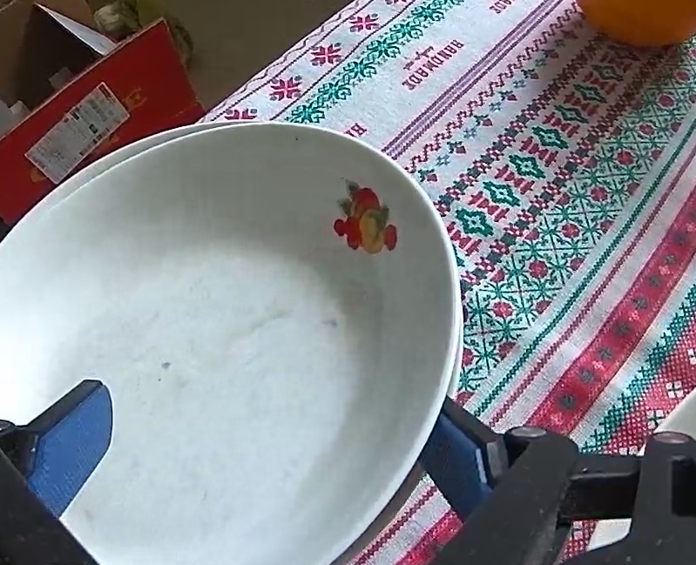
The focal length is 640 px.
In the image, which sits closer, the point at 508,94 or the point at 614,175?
the point at 614,175

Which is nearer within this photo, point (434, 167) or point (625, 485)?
point (625, 485)

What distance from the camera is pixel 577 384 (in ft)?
0.664

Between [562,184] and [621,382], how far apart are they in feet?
0.275

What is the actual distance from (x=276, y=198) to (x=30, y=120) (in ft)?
1.916

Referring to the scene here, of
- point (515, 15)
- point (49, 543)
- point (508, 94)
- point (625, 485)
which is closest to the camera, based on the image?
point (49, 543)

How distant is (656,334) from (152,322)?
16.9 cm

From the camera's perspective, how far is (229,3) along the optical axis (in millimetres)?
1327

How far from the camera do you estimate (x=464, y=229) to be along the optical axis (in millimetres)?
239

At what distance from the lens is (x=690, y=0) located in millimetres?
236

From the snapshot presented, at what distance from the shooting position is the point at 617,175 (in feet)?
0.791

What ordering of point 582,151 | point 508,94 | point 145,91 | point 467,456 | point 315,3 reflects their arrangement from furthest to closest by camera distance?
point 315,3, point 145,91, point 508,94, point 582,151, point 467,456

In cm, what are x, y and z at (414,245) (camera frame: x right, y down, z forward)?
(1.8, -1.0, 17.9)

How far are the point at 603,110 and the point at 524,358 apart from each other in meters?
0.122

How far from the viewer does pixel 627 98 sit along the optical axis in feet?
0.856

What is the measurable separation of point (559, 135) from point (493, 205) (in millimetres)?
47

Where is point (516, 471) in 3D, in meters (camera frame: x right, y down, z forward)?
(0.024, 0.026, 0.086)

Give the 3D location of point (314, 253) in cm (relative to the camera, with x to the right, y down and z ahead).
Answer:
(-1.0, -0.9, 19.6)

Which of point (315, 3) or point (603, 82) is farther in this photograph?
point (315, 3)

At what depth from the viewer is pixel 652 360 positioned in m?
0.202

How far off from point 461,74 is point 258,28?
3.602ft

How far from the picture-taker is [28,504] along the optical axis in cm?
6.8

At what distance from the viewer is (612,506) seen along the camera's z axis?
87 mm
